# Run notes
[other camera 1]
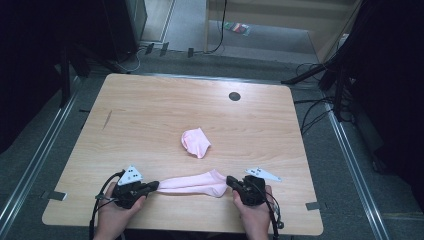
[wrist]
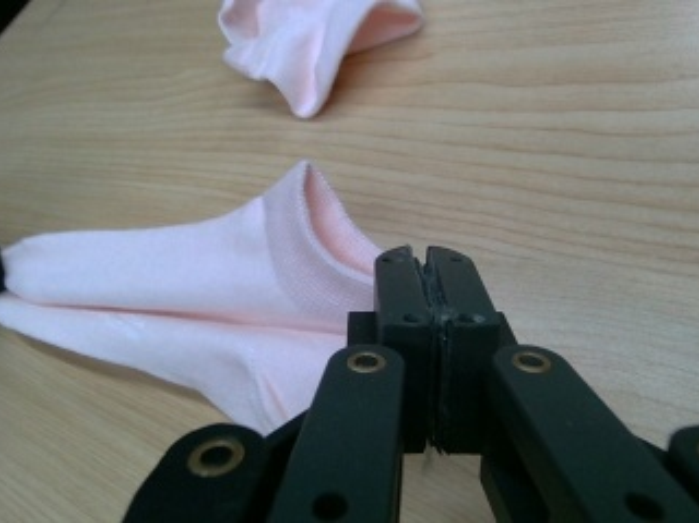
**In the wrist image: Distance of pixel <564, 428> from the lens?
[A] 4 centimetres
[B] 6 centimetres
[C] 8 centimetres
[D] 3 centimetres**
B

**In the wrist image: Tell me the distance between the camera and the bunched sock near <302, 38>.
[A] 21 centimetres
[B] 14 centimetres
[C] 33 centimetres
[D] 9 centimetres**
A

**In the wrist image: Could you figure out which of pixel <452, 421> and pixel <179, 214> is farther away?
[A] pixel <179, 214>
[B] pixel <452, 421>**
A

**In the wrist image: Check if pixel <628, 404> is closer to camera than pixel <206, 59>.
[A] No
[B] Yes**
B

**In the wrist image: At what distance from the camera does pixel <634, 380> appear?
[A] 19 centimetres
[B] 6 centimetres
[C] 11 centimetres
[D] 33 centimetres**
C

